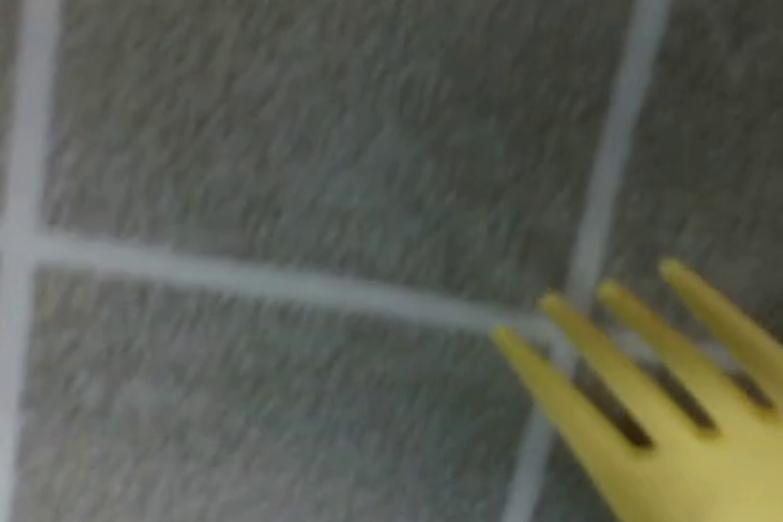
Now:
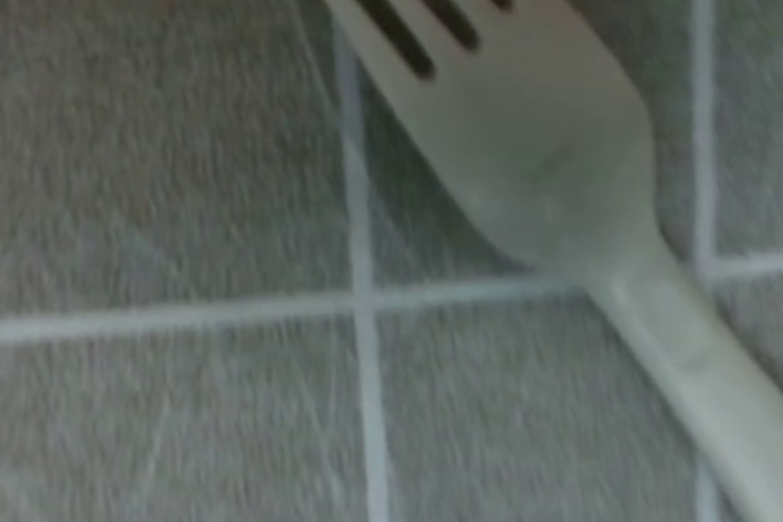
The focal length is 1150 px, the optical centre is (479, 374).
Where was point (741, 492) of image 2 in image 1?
out of view
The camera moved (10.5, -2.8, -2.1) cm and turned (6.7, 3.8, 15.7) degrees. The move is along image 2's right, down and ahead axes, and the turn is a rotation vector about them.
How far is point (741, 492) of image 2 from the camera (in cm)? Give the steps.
Match in image 1: out of view, so can't triangulate
Depth by eye ≈ 19.4 cm
